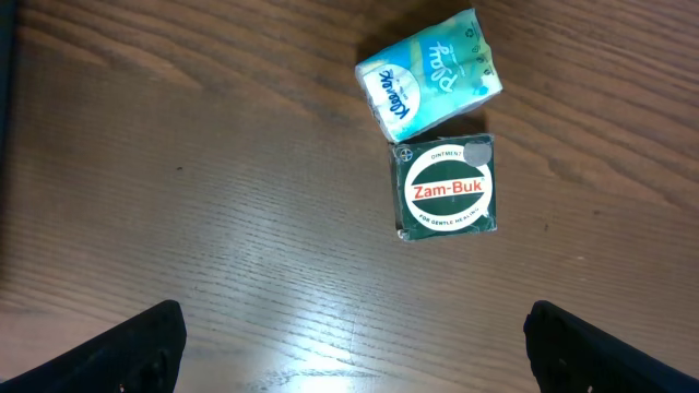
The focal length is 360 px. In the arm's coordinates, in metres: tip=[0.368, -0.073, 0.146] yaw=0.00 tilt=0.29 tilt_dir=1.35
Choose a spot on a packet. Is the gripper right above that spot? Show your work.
Packet: at (428, 78)
Going straight down, the gripper lands at: (336, 208)
Error right in the image ~ 0.051 m
Error up in the image ~ 0.083 m
Image right, in the arm's axes = (cos(yaw), sin(yaw)) = (cos(0.00), sin(0.00)) = (1.000, 0.000)
Image up, in the arm's axes = (-sin(yaw), cos(yaw)) = (0.000, 1.000)
Move = error right * image right + error up * image up = 0.051 * (1.000, 0.000) + 0.083 * (0.000, 1.000) = (0.051, 0.083) m
New position = tip + move = (0.368, -0.073) + (0.051, 0.083) = (0.419, 0.010) m
Length of the move = sqrt(0.051**2 + 0.083**2) = 0.097 m
Lined up (within 0.02 m)? 0.097 >= 0.02, so no
